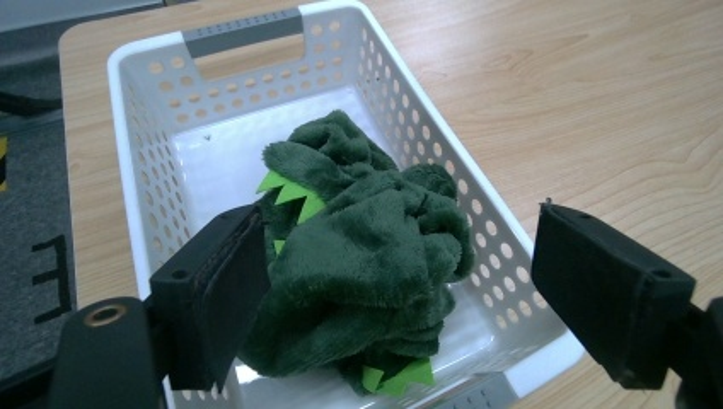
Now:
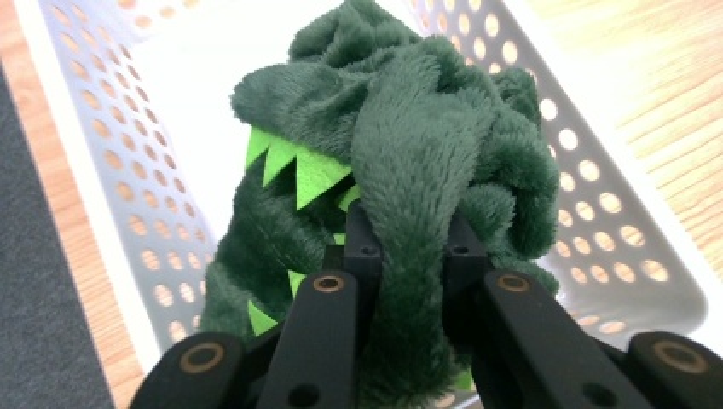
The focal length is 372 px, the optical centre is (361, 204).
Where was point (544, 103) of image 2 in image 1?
[460, 182]
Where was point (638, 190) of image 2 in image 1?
[519, 237]
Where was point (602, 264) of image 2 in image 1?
[512, 306]
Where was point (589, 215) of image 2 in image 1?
[497, 264]
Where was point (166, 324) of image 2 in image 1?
hidden
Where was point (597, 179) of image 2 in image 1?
[497, 234]
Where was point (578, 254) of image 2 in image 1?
[497, 302]
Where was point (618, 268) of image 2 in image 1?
[521, 305]
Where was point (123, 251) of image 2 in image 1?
[148, 255]
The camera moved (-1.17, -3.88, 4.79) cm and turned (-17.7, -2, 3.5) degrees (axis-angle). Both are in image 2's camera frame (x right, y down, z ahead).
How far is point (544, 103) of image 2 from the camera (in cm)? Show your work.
Same point in image 1: (460, 182)
Lens distortion: small
Without the rotation = (460, 182) rotated by (17.7, 2, -3.5) degrees = (477, 53)
Shift in x = 477 - 544 = -67 px
Pixels from centre = 477 - 361 = 116 px
Depth = (focal length * move right - pixels from centre * move ahead) / shift = (372 * (-1.17) - 116 * 4.79) / (-67) = (-435.24 - 555.64) / (-67) = -990.88 / (-67) = 14.8 cm
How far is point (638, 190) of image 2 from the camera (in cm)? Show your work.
Same point in image 1: (519, 237)
Lens distortion: small
Without the rotation = (519, 237) rotated by (17.7, 2, -3.5) degrees = (537, 110)
Shift in x = 537 - 638 = -101 px
Pixels from centre = 537 - 361 = 176 px
Depth = (focal length * move right - pixels from centre * move ahead) / shift = (372 * (-1.17) - 176 * 4.79) / (-101) = (-435.24 - 843.04) / (-101) = -1278.28 / (-101) = 12.7 cm
